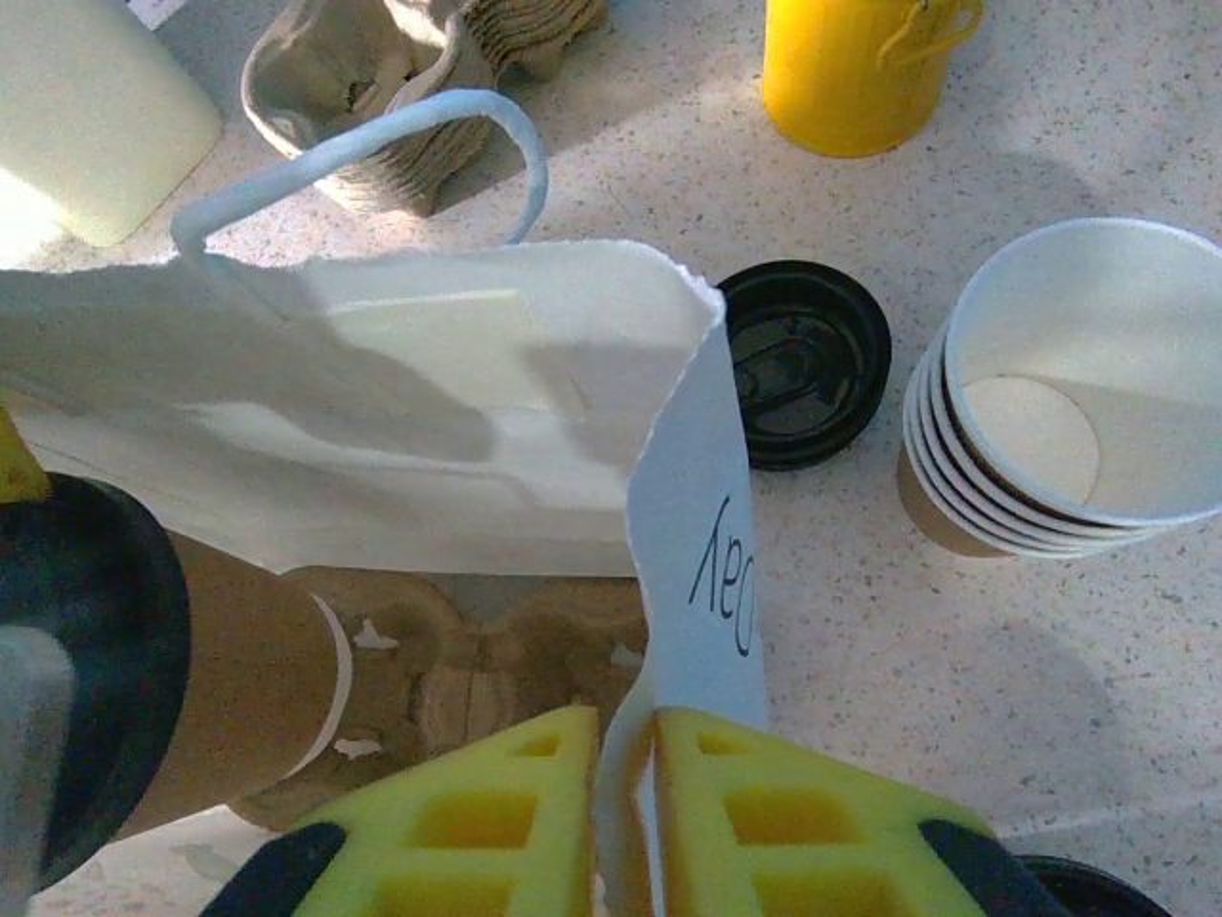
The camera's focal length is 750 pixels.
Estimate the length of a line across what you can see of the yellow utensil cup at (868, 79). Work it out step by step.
Real size ~ 8.8 cm
Edge pixels: (760, 79), (944, 79)
Apparent size = 944 - 760 = 184 px
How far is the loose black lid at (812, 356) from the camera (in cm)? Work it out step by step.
Real size ~ 8.8 cm
Edge pixels: (796, 261), (830, 457)
Apparent size = sqrt((830 - 796)**2 + (457 - 261)**2) = 199 px
Depth = focal length * real size / apparent size = 750 * 8.8 / 199 = 33.2 cm
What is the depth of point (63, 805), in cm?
14.2
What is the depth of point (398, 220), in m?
0.42
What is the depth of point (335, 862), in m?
0.06
